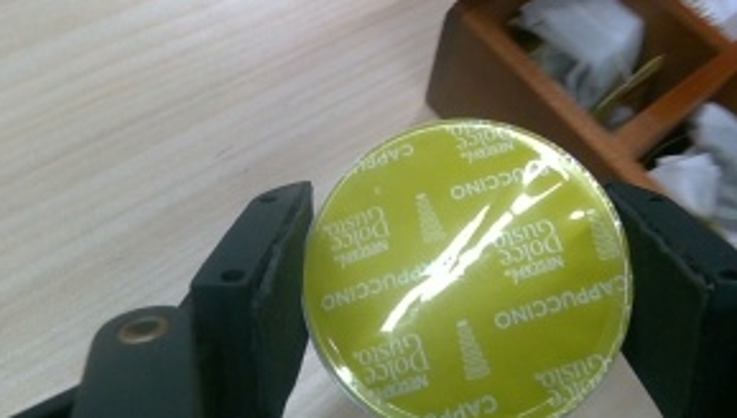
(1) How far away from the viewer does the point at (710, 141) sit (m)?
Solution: The depth is 0.160 meters.
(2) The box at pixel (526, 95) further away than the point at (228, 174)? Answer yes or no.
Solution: no
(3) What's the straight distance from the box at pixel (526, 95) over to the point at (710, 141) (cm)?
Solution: Roughly 5.9 centimeters.
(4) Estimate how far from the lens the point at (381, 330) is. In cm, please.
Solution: It's roughly 7.6 centimeters from the lens.
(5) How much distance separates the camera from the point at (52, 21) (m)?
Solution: Estimated at 0.216 meters.
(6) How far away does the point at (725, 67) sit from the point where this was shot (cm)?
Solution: About 16.2 centimeters from the camera.
